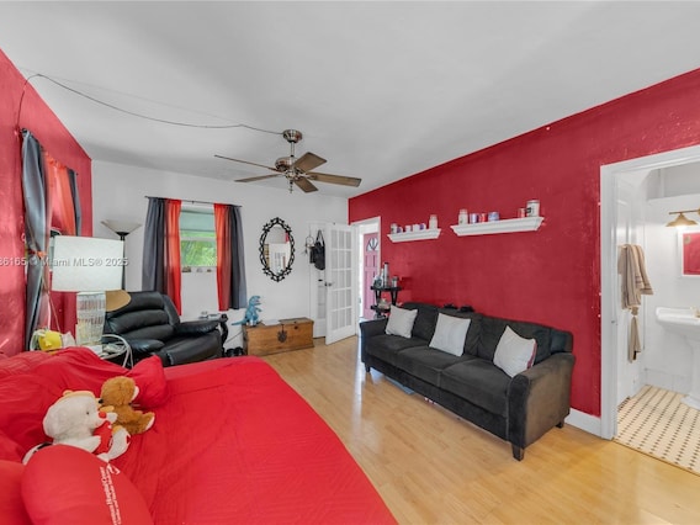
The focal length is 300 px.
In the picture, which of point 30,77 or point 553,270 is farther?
point 553,270

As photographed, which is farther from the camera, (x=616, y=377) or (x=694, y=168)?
(x=694, y=168)

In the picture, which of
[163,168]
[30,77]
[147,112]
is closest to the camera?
[30,77]

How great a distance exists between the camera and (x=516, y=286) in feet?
9.27

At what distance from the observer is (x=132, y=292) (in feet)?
11.6

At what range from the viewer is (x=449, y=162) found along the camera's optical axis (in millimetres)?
3517

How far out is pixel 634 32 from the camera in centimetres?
148

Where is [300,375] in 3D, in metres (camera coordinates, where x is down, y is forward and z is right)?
(1.34, 3.56, -0.58)

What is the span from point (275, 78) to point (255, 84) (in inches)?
6.4

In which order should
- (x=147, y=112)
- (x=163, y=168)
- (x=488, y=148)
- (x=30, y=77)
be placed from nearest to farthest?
1. (x=30, y=77)
2. (x=147, y=112)
3. (x=488, y=148)
4. (x=163, y=168)

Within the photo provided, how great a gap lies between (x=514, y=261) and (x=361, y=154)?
1.96 metres

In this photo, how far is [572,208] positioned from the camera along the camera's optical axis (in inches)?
94.9

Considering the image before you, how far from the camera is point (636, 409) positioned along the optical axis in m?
2.59

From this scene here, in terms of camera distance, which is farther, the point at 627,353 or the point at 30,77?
the point at 627,353

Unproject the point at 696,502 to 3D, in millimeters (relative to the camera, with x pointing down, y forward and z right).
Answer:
(1373, 1597, 1990)

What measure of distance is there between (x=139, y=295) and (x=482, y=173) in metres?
4.05

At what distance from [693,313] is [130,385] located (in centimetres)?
457

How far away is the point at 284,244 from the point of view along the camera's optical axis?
491 cm

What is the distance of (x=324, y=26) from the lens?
151 cm

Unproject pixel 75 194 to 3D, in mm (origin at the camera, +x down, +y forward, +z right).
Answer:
(-622, 2828, -2478)

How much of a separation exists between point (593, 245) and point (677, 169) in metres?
1.81

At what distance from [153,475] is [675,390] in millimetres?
4429

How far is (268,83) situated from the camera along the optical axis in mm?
2000
